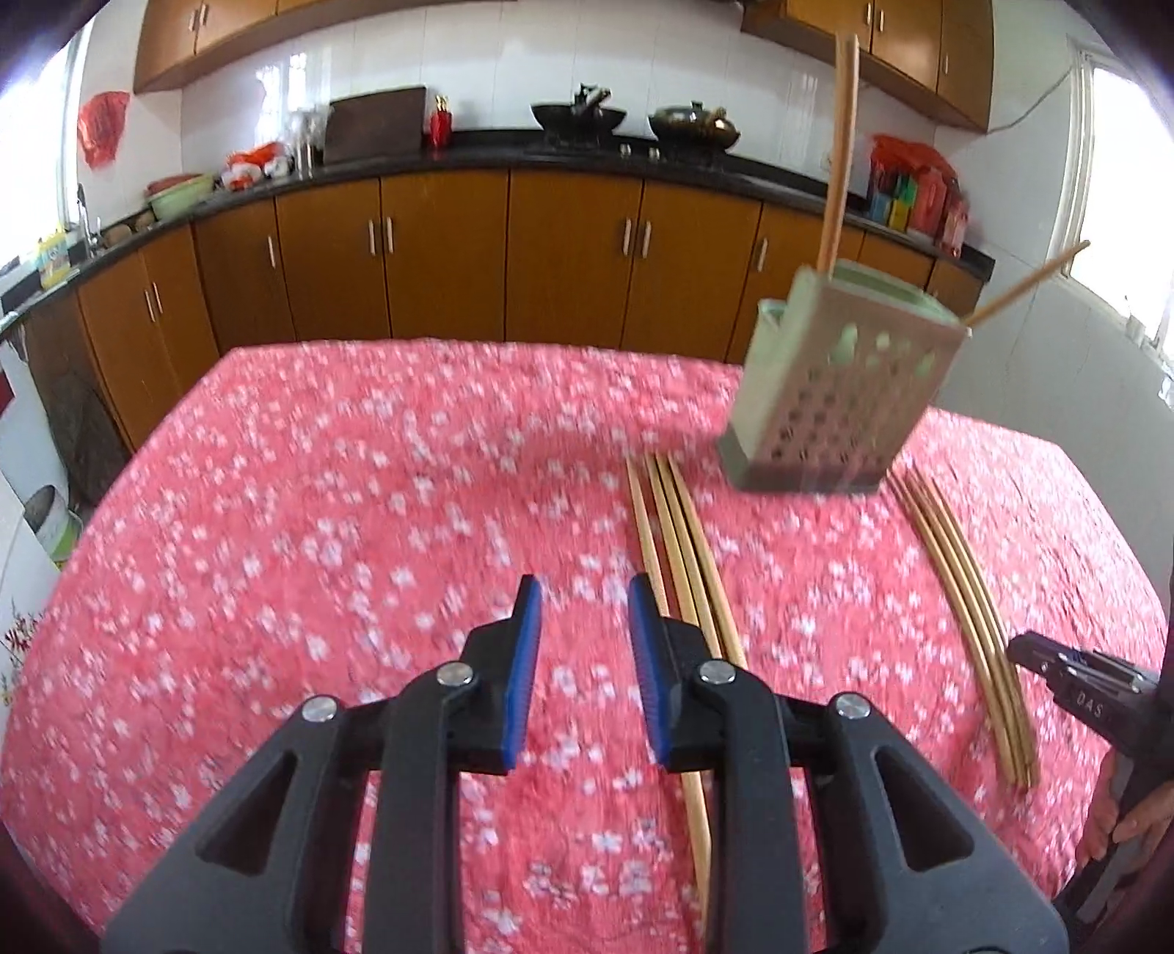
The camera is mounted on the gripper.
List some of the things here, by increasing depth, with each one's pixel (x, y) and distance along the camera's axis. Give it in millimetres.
1. wooden chopstick: [700, 834]; 126 mm
2. wooden chopstick: [732, 649]; 185 mm
3. wooden chopstick: [693, 580]; 213 mm
4. black wok: [560, 120]; 1066 mm
5. black wok: [693, 126]; 1083 mm
6. red bottle: [441, 121]; 1206 mm

